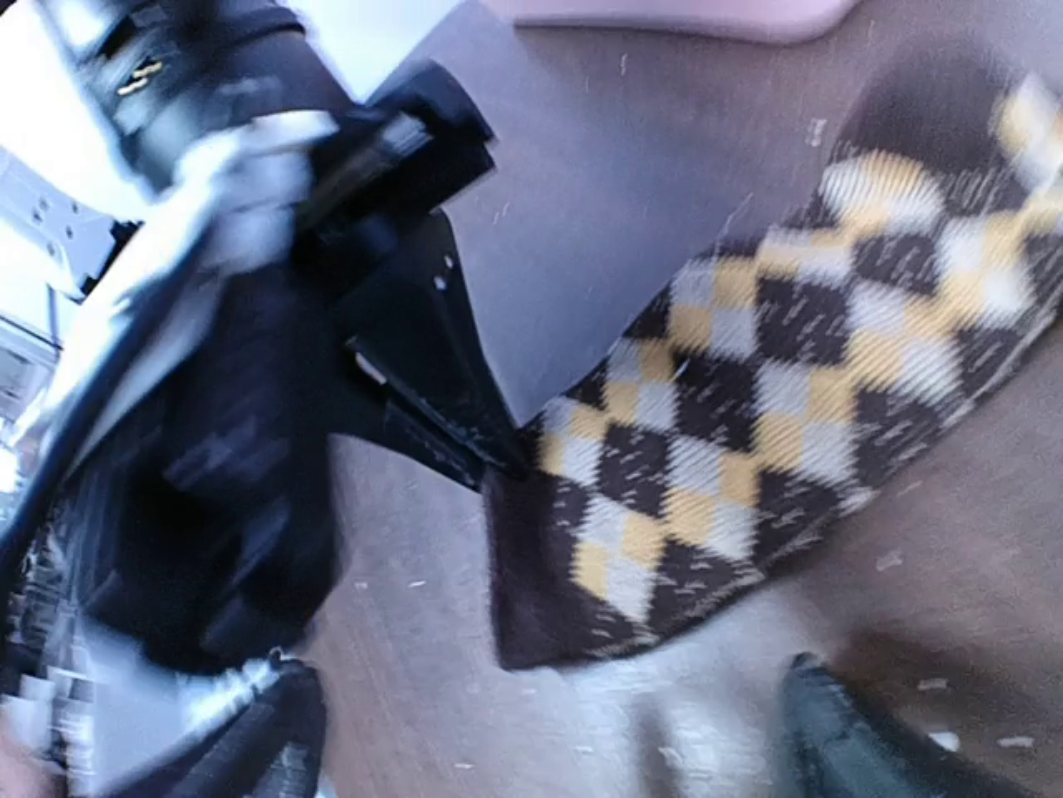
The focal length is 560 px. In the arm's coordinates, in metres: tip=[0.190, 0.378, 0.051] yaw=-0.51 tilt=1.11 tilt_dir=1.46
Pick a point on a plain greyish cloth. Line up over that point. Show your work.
Plain greyish cloth: at (615, 218)
Where the gripper would land: (658, 696)
Gap right in the picture ≈ 0.005 m (measured in the arm's xy plane; from this camera angle, the point appears left of the landing spot)
Gap up in the picture ≈ 0.157 m
Picture right, in the arm's axes = (cos(yaw), sin(yaw)) = (cos(-0.51), sin(-0.51)) = (0.873, -0.488)
Picture up, in the arm's axes = (-sin(yaw), cos(yaw)) = (0.488, 0.873)
Move = gap right * picture right + gap up * picture up = 0.005 * (0.873, -0.488) + 0.157 * (0.488, 0.873) = (0.081, 0.135) m
New position = tip + move = (0.190, 0.378) + (0.081, 0.135) = (0.271, 0.513) m
Distance to move = sqrt(0.081^2 + 0.135^2) = 0.157 m
Lined up to begin with (within 0.02 m)? 0.157 >= 0.02, so no
